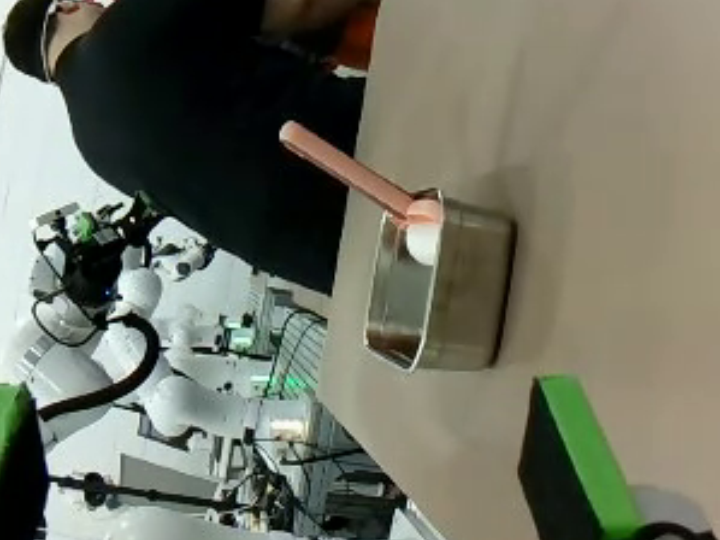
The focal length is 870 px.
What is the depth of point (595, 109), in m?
0.487
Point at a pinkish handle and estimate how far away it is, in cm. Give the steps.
Position in the image: (302, 141)
Edges: (283, 130), (408, 208)
Apparent size = √((408 − 283)² + (208 − 130)²) = 147 px
Real size ≈ 10.7 cm
Depth = focal length × real size ÷ apparent size = 870 × 10.7 ÷ 147 = 63.3 cm
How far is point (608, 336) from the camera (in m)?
0.425
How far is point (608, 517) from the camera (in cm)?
10.3
